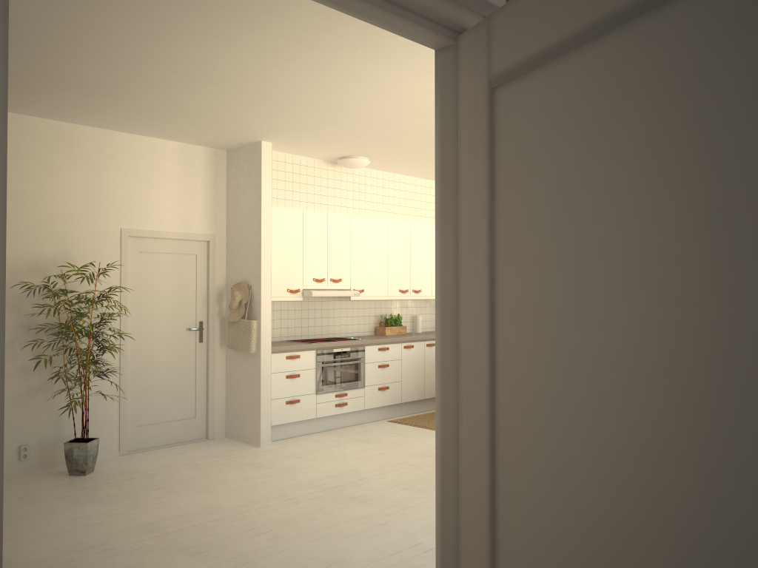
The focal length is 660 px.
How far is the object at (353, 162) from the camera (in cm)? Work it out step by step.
Edge pixels: (337, 162), (370, 162)
Actual size ≈ 35.1 cm
Size in the image = 370 - 337 = 33 px
Depth = focal length · actual size / size in the image = 660 · 35.1 / 33 = 702.0 cm
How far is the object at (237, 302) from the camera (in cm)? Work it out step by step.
Edge pixels: (241, 282), (236, 321)
Actual size ≈ 38.9 cm
Size in the image = √((241 - 236)² + (321 - 282)²) = 39 px
Depth = focal length · actual size / size in the image = 660 · 38.9 / 39 = 658.3 cm
